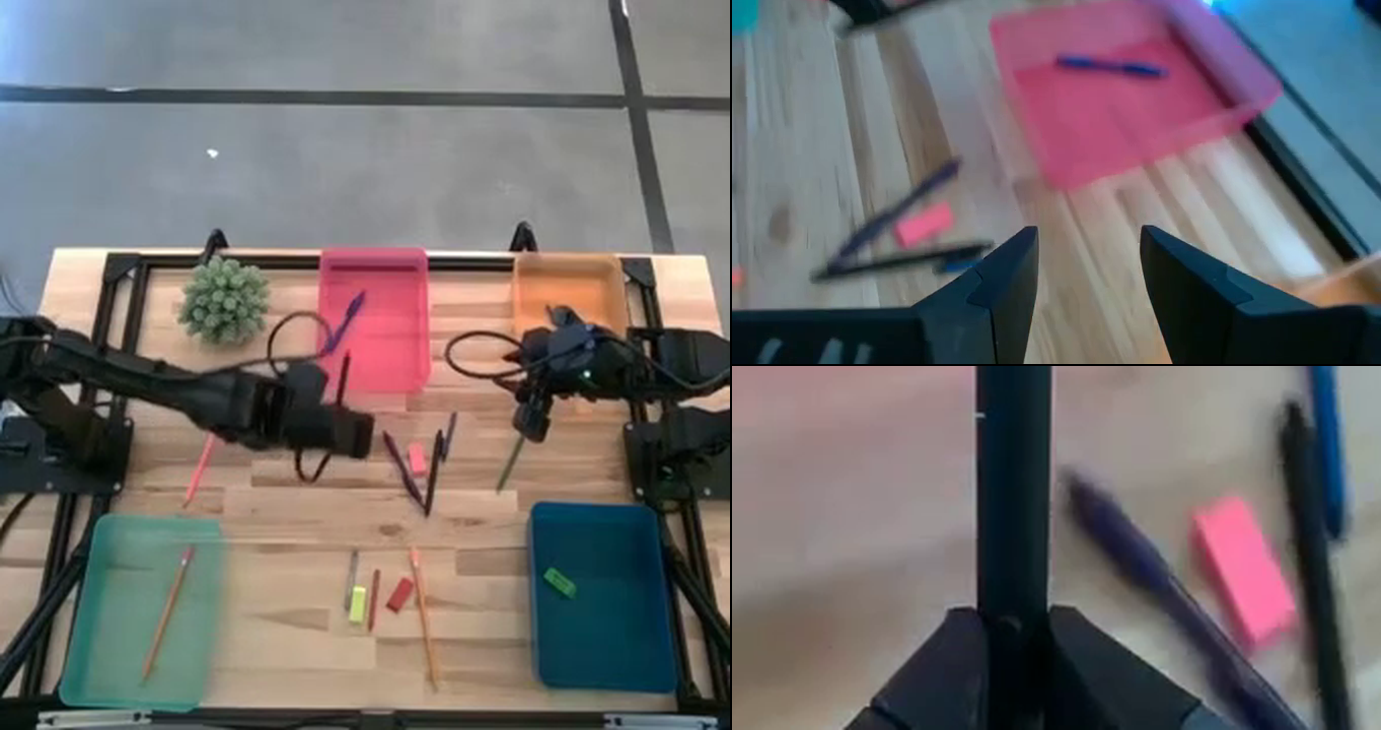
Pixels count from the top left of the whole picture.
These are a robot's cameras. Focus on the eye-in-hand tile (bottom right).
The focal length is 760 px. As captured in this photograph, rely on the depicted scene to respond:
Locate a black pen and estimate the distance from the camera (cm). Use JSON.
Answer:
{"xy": [1013, 394], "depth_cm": 9.3}

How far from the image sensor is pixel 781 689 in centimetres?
20.2

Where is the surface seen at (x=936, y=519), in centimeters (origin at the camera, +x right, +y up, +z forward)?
(-3.6, 0.9, 22.5)

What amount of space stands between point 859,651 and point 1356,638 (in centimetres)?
18.0

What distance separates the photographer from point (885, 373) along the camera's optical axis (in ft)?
0.724

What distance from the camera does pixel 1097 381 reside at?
25.2 cm

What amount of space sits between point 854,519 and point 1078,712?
0.145 metres

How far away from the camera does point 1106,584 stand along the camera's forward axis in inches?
9.75

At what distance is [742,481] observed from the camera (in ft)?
0.658

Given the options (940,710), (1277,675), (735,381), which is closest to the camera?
(940,710)

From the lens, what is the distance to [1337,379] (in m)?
0.296

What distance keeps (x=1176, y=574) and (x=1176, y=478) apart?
3.2 centimetres

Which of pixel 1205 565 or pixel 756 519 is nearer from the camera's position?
pixel 756 519

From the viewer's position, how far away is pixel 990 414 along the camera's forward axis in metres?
0.094

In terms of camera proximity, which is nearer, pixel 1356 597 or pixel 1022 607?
pixel 1022 607

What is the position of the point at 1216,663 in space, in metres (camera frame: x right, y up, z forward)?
(0.052, -0.038, 0.262)

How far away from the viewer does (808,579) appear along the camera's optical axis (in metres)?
0.207
